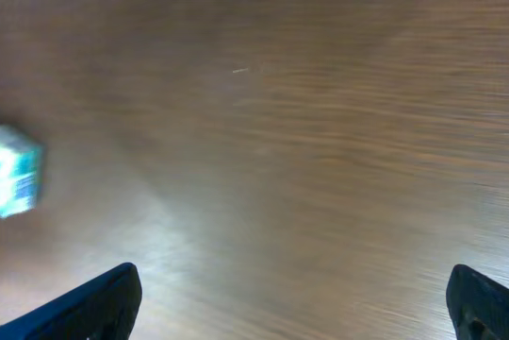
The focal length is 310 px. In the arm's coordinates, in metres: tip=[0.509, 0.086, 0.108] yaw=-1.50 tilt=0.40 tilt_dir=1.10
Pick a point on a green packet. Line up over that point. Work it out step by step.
Green packet: pixel (15, 150)
Where the gripper would land: (350, 186)
Offset right in the image ≈ -0.308 m
Offset up in the image ≈ 0.006 m
Image right, in the arm's axes = (cos(yaw), sin(yaw)) = (cos(-1.50), sin(-1.50)) = (0.071, -0.997)
Image up, in the arm's axes = (-sin(yaw), cos(yaw)) = (0.997, 0.071)
Move = offset right · image right + offset up · image up = -0.308 · (0.071, -0.997) + 0.006 · (0.997, 0.071) = (-0.016, 0.308) m
Target = tip + move = (0.509, 0.086) + (-0.016, 0.308) = (0.493, 0.394) m
Distance to move = √((-0.016)² + 0.308²) = 0.308 m
Lined up before the move (within 0.02 m)? 0.308 ≥ 0.02, so no
